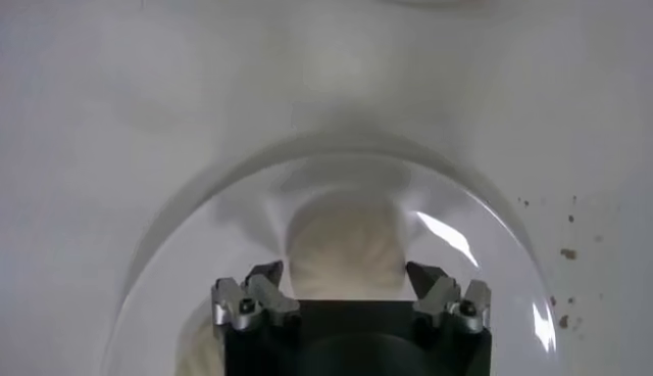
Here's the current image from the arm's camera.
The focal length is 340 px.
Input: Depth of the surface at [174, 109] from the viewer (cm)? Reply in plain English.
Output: The depth of the surface at [174, 109] is 23.6 centimeters.
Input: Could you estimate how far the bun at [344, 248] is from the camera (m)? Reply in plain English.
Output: The bun at [344, 248] lies at roughly 0.239 meters from the camera.
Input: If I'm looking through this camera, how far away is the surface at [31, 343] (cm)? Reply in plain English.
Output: Looking through the camera, the surface at [31, 343] is about 22.0 centimeters away.
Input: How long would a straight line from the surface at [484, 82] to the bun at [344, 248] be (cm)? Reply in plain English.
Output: The direct distance between the surface at [484, 82] and the bun at [344, 248] works out to 17.5 centimeters.
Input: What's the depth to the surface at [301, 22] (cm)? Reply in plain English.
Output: The surface at [301, 22] sits 25.0 centimeters from the camera.
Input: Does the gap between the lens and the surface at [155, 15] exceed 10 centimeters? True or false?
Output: true
